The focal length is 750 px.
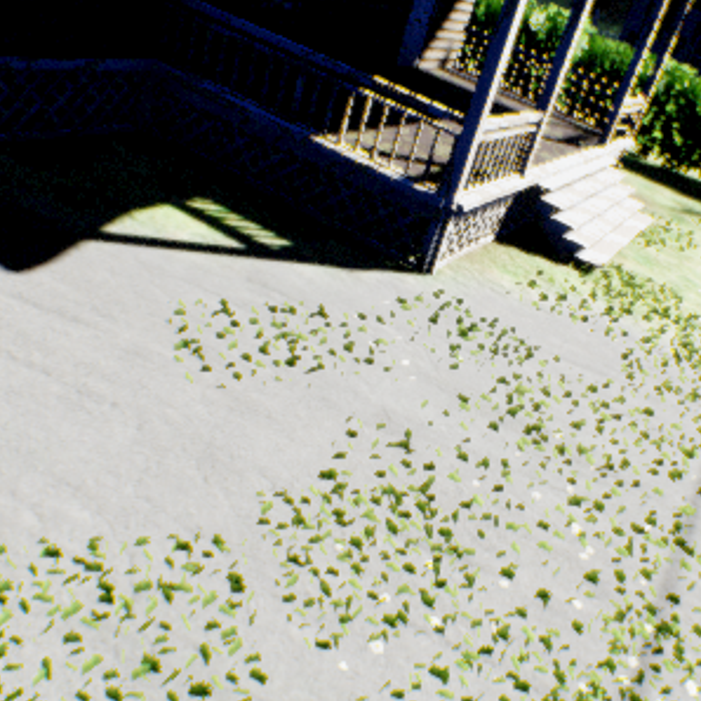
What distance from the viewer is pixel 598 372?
8.68m

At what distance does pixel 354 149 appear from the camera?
32.3 feet

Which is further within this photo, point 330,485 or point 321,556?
point 330,485

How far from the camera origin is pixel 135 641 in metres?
4.49

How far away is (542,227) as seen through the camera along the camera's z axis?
11.8m

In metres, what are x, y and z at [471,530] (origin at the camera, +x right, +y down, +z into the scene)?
(0.97, 1.40, 5.86)

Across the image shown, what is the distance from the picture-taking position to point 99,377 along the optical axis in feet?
21.1

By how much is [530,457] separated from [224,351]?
9.71ft

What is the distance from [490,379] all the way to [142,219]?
4.42 meters

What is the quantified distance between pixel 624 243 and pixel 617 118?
3557 millimetres

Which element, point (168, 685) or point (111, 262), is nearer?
point (168, 685)

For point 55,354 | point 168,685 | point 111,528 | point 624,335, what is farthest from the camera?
point 624,335

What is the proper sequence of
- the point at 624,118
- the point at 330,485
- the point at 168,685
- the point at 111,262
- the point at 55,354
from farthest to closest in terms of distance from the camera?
the point at 624,118
the point at 111,262
the point at 55,354
the point at 330,485
the point at 168,685

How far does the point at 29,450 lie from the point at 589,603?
412 cm

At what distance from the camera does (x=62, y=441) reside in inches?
225

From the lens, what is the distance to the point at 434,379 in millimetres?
7635

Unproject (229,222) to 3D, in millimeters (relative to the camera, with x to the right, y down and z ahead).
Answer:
(-1448, -1613, 9647)

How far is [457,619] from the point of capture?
16.7 ft

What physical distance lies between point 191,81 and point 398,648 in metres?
8.48

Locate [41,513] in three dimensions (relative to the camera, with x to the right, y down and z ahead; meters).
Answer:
(-1.90, 1.02, 5.12)

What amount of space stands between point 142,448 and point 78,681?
1.89 m

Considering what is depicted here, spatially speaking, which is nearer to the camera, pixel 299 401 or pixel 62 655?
pixel 62 655

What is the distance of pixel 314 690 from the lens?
444 centimetres
